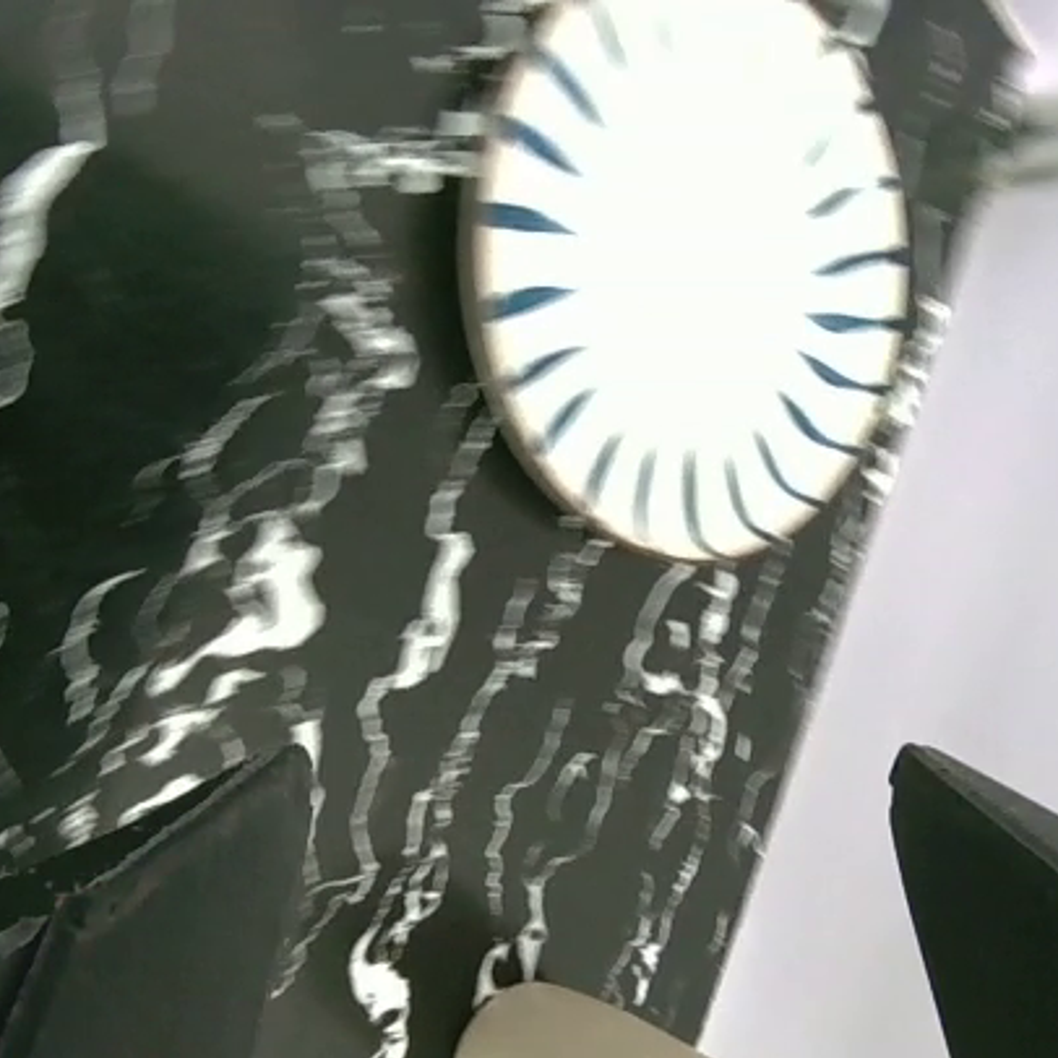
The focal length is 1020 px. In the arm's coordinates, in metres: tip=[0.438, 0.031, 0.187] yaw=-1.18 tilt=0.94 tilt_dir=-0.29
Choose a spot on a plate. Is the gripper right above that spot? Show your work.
Plate: at (686, 259)
Going straight down, the gripper lands at: (188, 621)
Gap right in the picture ≈ 0.178 m
Gap up in the picture ≈ 0.111 m
Picture right, in the arm's axes = (cos(yaw), sin(yaw)) = (cos(-1.18), sin(-1.18)) = (0.381, -0.925)
Picture up, in the arm's axes = (-sin(yaw), cos(yaw)) = (0.925, 0.381)
Move = gap right × picture right + gap up × picture up = 0.178 × (0.381, -0.925) + 0.111 × (0.925, 0.381) = (0.170, -0.122) m
Goal = tip + move = (0.438, 0.031) + (0.170, -0.122) = (0.608, -0.091) m
Length of the move = √(0.170² + (-0.122)²) = 0.209 m
Lined up (within 0.02 m)? 0.209 ≥ 0.02, so no
